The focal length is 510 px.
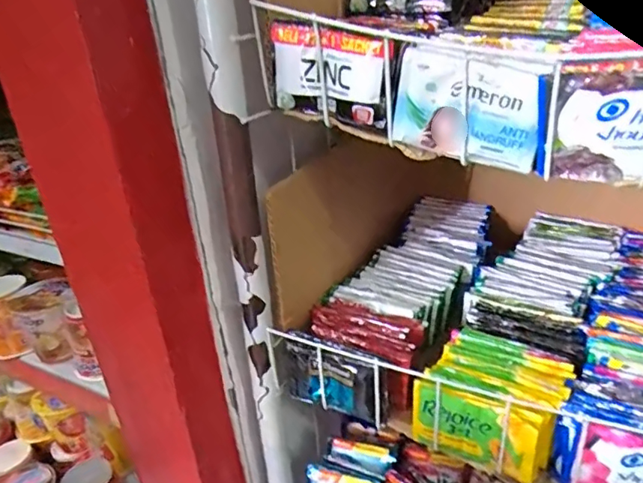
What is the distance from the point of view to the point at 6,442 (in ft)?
3.273

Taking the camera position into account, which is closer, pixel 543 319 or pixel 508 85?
pixel 508 85

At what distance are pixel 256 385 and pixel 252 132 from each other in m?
0.236

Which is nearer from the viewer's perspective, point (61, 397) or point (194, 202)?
point (194, 202)

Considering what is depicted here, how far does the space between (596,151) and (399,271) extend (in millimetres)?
280

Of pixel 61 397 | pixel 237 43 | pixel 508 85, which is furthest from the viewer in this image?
pixel 61 397

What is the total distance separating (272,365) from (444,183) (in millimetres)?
345

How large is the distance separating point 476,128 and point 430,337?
26.4cm

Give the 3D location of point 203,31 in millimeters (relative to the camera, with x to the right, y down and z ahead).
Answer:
(-79, -140, 341)

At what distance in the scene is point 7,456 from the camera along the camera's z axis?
37.43 inches

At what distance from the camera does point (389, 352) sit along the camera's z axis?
43.4 centimetres

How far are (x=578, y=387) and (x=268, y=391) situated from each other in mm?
261

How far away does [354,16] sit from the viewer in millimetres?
429

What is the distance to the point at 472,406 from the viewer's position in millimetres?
386

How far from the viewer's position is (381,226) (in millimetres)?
652

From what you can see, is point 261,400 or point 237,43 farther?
point 261,400

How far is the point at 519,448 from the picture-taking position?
1.212ft

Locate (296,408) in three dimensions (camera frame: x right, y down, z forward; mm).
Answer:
(-30, 196, 602)

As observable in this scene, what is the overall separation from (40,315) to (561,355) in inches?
30.01

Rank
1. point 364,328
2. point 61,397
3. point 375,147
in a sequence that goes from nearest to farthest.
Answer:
point 364,328 < point 375,147 < point 61,397

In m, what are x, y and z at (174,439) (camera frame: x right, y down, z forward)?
(-0.260, 0.352, 0.907)

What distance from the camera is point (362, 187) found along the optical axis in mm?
607

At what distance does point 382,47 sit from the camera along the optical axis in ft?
1.043
